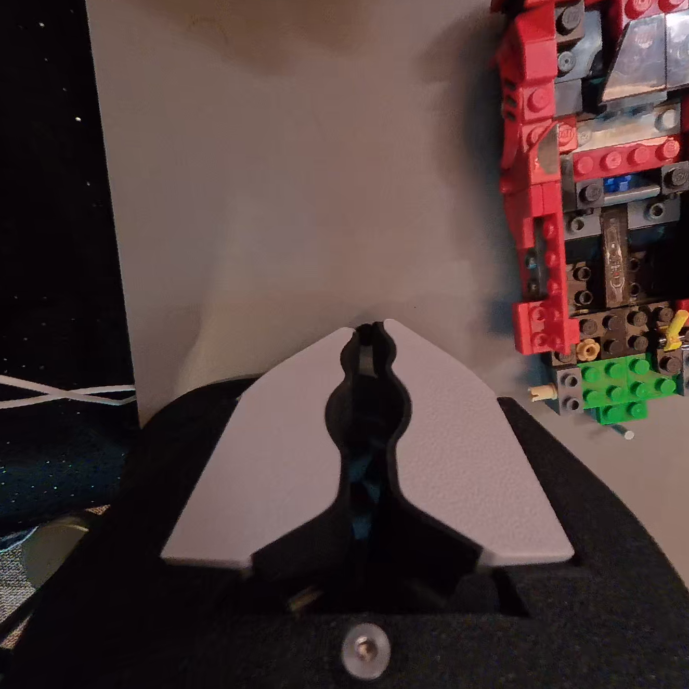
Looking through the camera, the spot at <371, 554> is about 141 millimetres away.
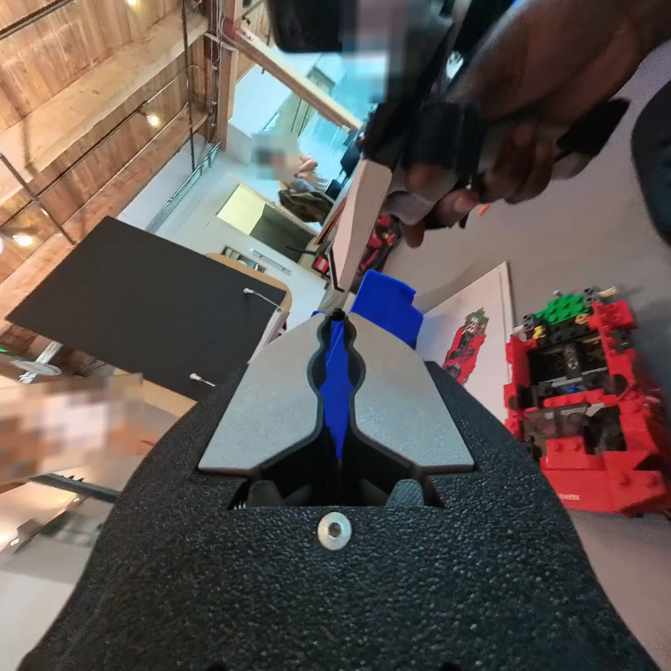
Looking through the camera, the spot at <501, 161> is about 141 millimetres away.
